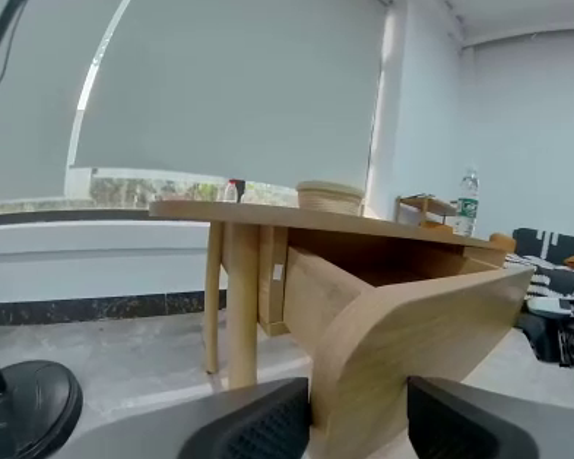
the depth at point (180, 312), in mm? about 1008 mm
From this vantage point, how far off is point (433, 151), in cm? about 172.4 cm
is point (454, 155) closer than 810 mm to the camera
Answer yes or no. no
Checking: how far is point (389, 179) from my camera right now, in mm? about 1541 mm
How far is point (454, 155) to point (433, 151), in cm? about 49.9 cm
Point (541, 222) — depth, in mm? about 1163 mm
